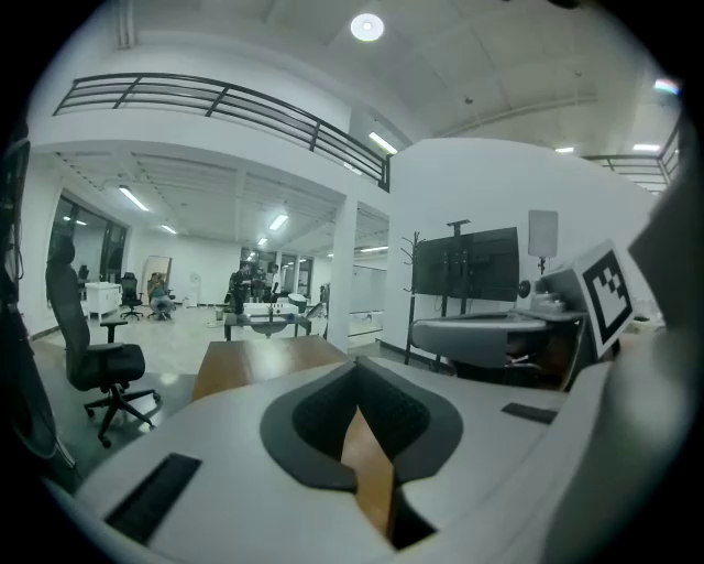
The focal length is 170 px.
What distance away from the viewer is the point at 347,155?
2489 millimetres

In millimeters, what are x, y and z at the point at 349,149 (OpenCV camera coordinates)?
(-94, -2334, 2513)

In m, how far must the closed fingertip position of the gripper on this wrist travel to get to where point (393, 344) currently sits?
2.72

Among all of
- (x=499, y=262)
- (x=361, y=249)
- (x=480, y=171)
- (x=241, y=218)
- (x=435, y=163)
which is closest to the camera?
(x=499, y=262)

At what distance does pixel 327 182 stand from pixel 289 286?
13.177ft

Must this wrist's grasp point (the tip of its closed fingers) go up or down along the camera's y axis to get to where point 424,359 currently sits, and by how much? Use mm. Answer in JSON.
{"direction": "down", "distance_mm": 1041}

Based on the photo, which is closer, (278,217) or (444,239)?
(444,239)

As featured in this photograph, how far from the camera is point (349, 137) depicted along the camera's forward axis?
2.37m

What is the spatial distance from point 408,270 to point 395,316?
767 mm

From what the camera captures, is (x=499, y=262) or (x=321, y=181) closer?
(x=499, y=262)

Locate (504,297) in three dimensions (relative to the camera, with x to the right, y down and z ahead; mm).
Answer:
(1323, 161, 1166)

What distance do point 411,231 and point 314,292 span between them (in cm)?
384.1

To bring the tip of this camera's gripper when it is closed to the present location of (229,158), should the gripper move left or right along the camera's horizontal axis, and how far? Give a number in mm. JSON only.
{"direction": "left", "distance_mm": 1368}

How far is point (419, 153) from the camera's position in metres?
2.33

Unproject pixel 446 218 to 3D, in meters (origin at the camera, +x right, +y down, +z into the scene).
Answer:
(1.229, -0.821, 1.988)

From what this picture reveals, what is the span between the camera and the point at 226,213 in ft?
10.33

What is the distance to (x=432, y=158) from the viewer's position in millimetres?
2129

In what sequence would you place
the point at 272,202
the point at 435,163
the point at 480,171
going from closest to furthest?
the point at 480,171 → the point at 435,163 → the point at 272,202

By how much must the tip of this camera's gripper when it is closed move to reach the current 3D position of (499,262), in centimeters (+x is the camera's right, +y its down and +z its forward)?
(133.0, -21.0, 112.3)

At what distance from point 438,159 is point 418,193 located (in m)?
0.63

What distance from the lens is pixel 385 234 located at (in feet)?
15.11

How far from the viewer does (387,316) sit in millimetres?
2709

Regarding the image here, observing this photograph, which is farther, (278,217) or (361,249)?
(361,249)

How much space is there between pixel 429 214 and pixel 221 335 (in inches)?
179.79

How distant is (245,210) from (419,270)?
3703 mm

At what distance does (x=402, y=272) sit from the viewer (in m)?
2.54

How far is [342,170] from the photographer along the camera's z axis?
2.11 m
